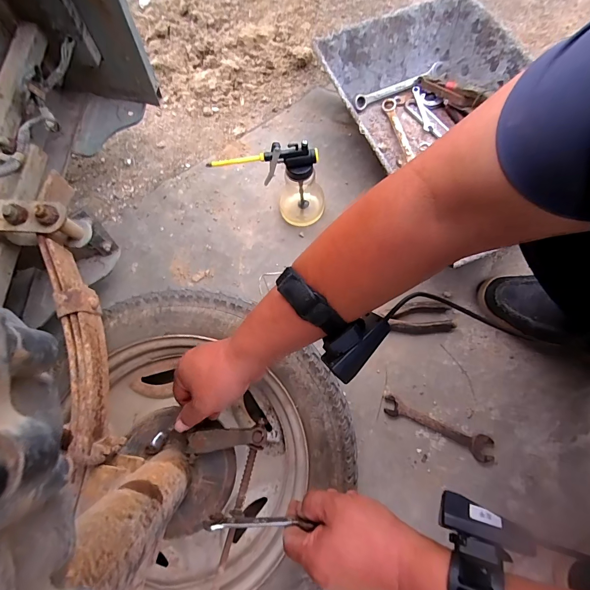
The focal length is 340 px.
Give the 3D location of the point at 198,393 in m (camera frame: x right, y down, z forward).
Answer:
(-0.095, 0.097, 0.331)

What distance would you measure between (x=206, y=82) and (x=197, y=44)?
0.104 meters

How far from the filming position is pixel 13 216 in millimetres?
341

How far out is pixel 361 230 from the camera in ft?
0.804

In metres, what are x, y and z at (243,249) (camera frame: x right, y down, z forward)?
(-0.090, -0.080, 0.589)

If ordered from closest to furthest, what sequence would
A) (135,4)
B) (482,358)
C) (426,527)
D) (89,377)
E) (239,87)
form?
(89,377) → (426,527) → (482,358) → (239,87) → (135,4)

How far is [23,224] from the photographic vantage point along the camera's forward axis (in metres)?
0.351

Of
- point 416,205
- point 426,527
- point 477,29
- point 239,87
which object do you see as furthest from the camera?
point 239,87

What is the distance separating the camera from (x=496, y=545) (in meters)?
0.275

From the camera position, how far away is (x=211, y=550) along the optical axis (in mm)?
428

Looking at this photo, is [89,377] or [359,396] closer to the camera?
[89,377]

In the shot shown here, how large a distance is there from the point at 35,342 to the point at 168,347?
0.348 metres

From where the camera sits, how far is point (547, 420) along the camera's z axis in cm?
49.1

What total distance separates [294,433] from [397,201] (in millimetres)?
320

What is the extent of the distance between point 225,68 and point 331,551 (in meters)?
0.832

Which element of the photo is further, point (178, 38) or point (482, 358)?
point (178, 38)

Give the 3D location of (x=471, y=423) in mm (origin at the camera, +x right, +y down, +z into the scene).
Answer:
(261, 189, 496)

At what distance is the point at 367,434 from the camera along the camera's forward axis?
19.41 inches

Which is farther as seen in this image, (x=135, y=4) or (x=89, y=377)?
(x=135, y=4)

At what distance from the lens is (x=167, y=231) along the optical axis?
59.1cm

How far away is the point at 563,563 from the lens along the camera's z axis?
440 millimetres

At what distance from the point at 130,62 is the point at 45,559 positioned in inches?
24.21

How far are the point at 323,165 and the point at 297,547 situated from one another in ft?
1.914
